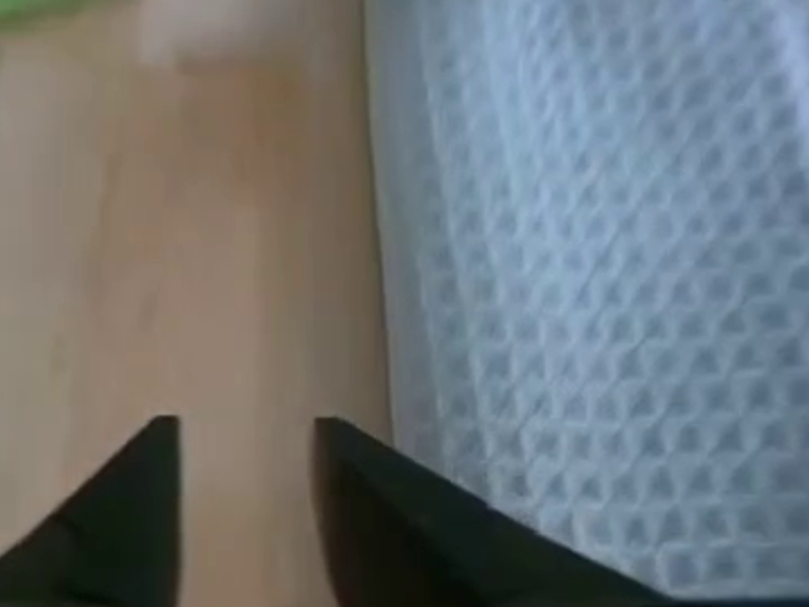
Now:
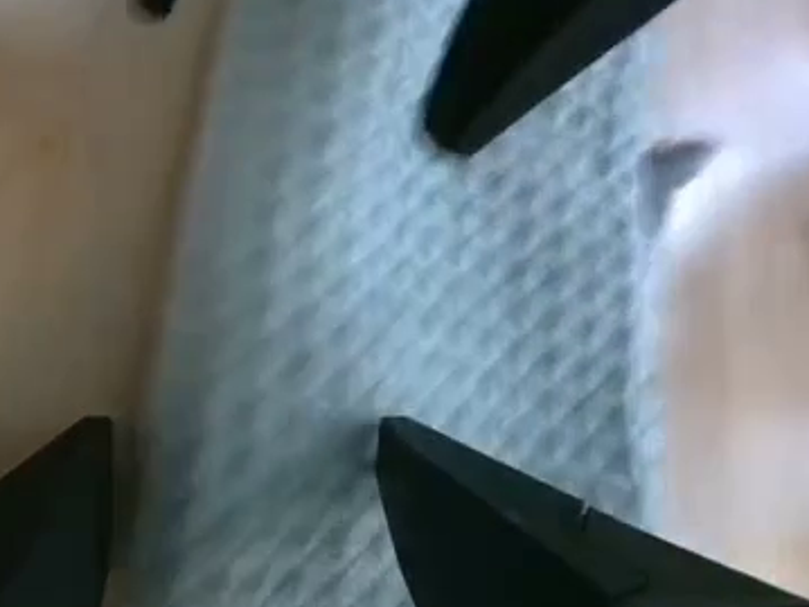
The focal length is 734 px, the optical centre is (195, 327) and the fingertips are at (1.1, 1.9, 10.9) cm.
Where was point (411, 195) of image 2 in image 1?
[542, 74]
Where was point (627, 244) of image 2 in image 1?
[773, 37]
